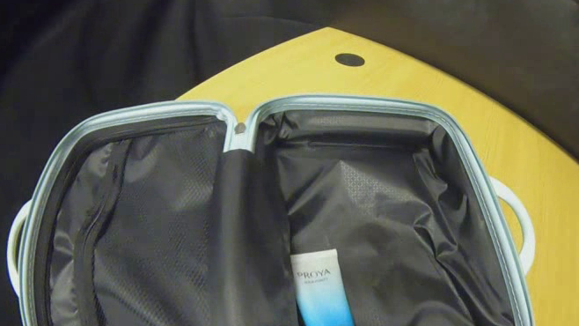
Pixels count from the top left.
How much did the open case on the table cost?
The photo can't tell us what the case cost.
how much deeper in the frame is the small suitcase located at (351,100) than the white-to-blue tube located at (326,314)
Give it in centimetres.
9.9 centimetres
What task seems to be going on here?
Packing or unpacking a case
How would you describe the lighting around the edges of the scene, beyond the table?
Dim and dark
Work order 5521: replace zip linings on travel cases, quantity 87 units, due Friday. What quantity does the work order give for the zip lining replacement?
The work order gives a quantity of 87 units.
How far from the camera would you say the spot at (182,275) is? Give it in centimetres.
18.2 centimetres
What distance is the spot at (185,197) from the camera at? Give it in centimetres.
22.7 centimetres
